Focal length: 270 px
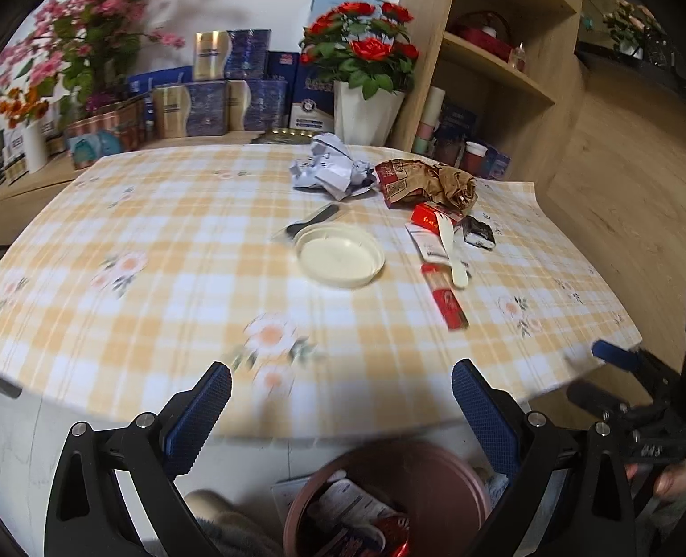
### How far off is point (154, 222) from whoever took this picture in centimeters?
From where the picture was taken, point (154, 222) is about 27.2 cm away.

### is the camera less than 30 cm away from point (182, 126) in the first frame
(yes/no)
No

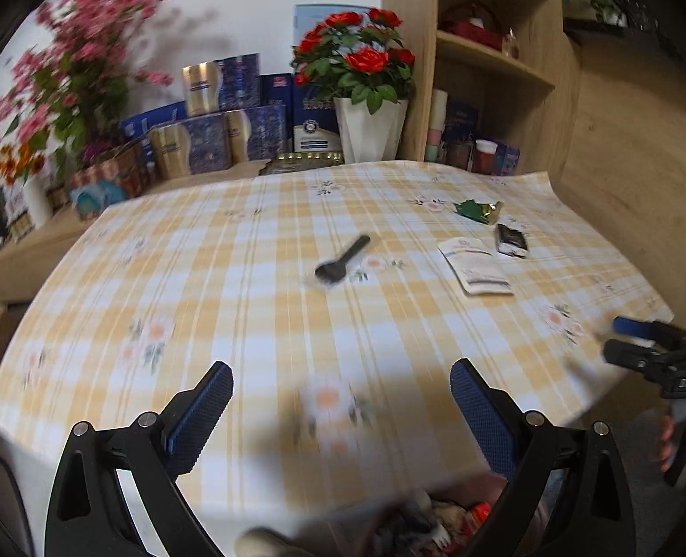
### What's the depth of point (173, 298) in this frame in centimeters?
In this image, the depth of point (173, 298) is roughly 24.9 cm.

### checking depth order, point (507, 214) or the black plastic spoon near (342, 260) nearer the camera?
Looking at point (507, 214) and the black plastic spoon near (342, 260), what sits nearer the lens is the black plastic spoon near (342, 260).

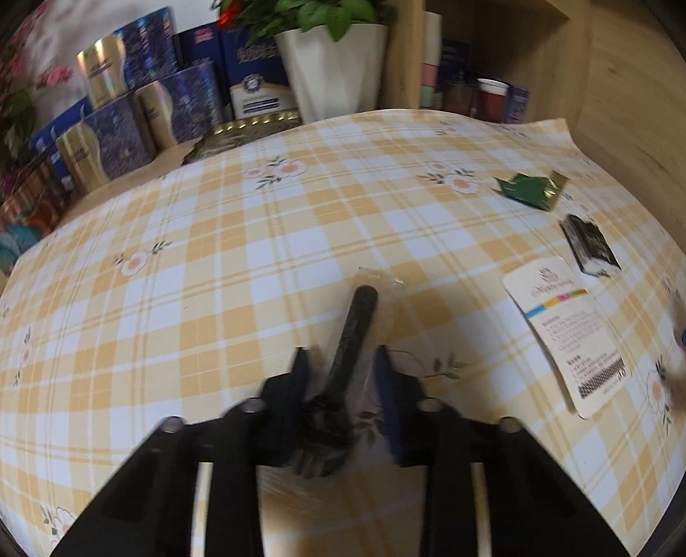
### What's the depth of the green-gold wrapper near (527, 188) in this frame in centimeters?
From where the picture was taken, the green-gold wrapper near (527, 188) is about 20.1 cm away.

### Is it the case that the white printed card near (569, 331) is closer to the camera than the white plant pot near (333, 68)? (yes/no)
Yes

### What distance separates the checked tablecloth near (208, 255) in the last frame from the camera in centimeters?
The checked tablecloth near (208, 255) in the last frame lies at roughly 18.2 cm from the camera.

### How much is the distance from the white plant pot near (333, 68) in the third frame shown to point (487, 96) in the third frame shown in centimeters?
The white plant pot near (333, 68) in the third frame shown and point (487, 96) in the third frame shown are 34.1 cm apart.

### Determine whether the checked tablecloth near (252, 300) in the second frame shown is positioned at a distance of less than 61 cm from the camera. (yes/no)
Yes

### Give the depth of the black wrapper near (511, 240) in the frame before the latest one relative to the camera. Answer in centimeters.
The black wrapper near (511, 240) in the frame before the latest one has a depth from the camera of 33.8 cm.

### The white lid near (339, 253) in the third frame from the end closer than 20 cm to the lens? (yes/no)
No

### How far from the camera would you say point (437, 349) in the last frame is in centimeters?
The depth of point (437, 349) in the last frame is 13.2 cm.

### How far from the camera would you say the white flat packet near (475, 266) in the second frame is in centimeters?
The picture puts the white flat packet near (475, 266) in the second frame at a depth of 28.8 cm.

